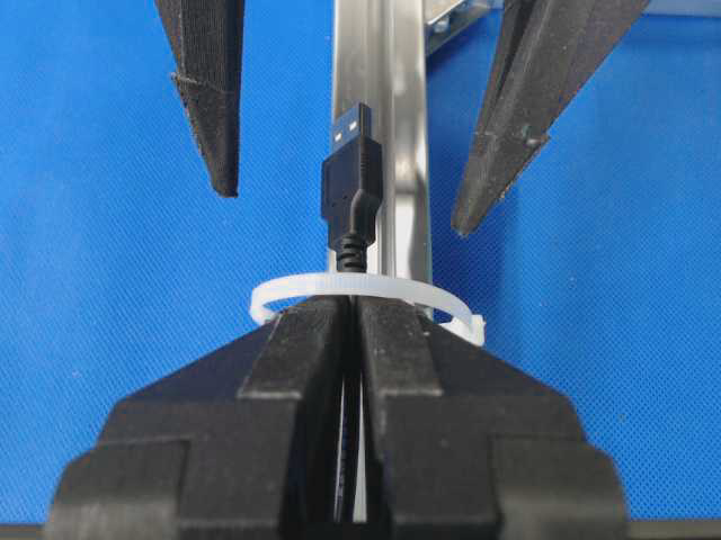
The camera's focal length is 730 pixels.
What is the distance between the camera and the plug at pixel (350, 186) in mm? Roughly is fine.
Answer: I'd say 150 millimeters.
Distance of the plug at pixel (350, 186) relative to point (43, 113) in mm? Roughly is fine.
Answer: My estimate is 158 millimeters.
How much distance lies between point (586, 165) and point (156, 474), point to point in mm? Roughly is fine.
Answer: approx 207 millimeters
